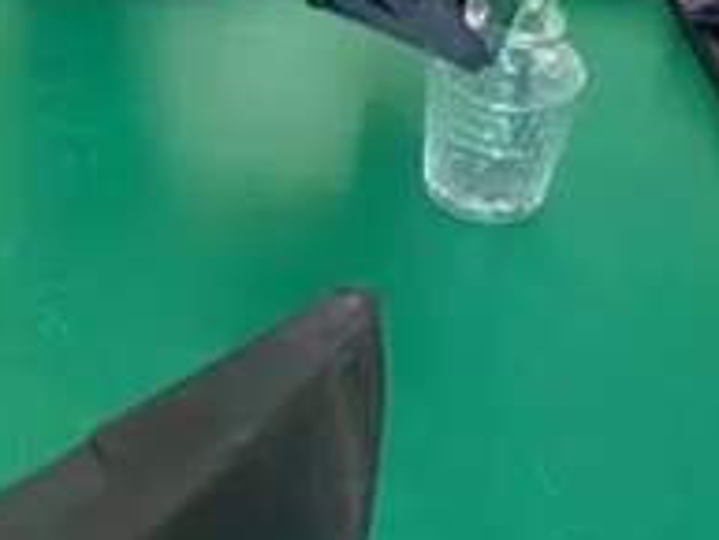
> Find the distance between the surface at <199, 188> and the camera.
approximately 0.596 m
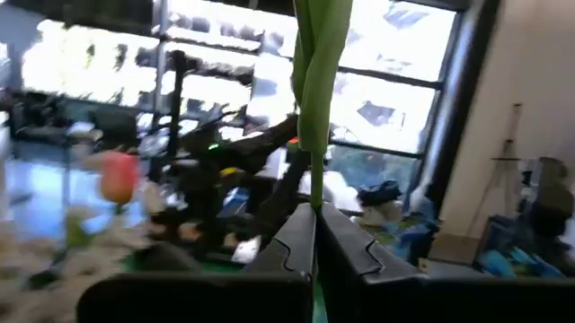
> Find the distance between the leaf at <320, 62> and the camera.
approximately 0.096 m
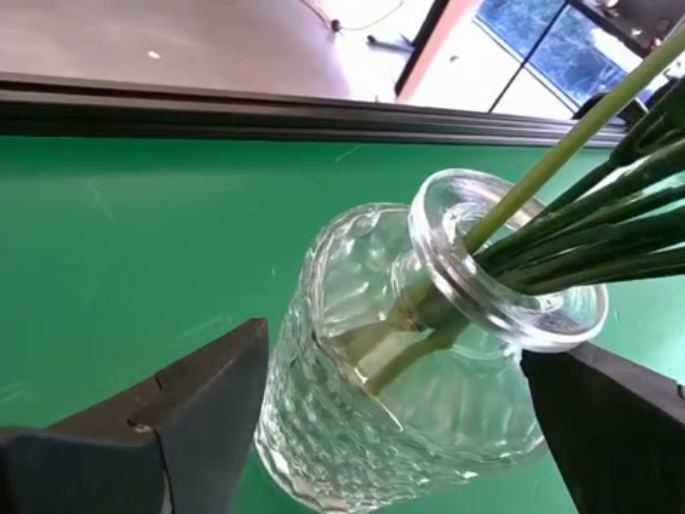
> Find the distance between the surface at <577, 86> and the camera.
approximately 3.072 m
